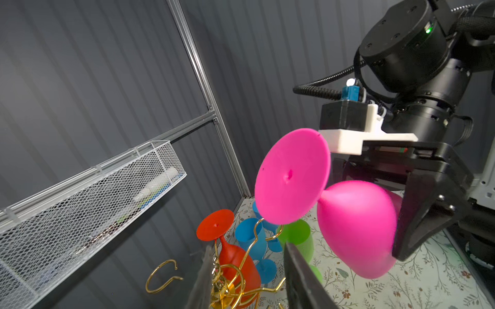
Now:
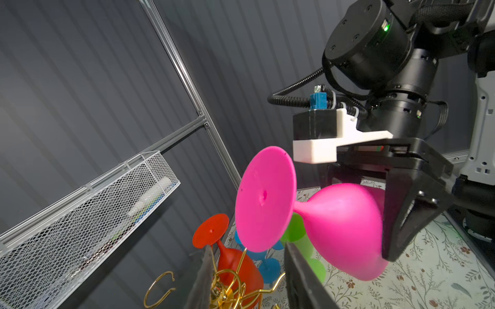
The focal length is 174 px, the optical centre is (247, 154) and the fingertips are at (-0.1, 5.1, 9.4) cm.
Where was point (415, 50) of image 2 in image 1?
[451, 60]
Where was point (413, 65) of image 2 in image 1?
[446, 74]
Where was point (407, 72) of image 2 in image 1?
[439, 80]
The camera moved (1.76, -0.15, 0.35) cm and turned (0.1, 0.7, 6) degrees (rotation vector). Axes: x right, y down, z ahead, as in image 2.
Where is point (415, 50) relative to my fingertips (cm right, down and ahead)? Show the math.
In image 1: (451, 60)
Lens distortion: small, but non-square pixels can throw off triangulation
Depth by eye ≈ 18.2 cm
Right of the camera ≈ 17.6 cm
Down from the camera ≈ -10.2 cm
Offset = (right, down, depth) - fingertips = (17.6, -10.2, 18.2) - (-0.1, 5.1, 9.4) = (17.7, -15.3, 8.8) cm
Is that point where the fingertips would close? no
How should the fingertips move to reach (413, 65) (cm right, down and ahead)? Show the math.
In image 1: (446, 74)
Lens distortion: small, but non-square pixels can throw off triangulation
Depth by eye ≈ 18.0 cm
Right of the camera ≈ 17.2 cm
Down from the camera ≈ -8.7 cm
Offset = (right, down, depth) - fingertips = (17.2, -8.7, 18.0) - (-0.1, 5.1, 9.4) = (17.3, -13.8, 8.6) cm
Is that point where the fingertips would close? no
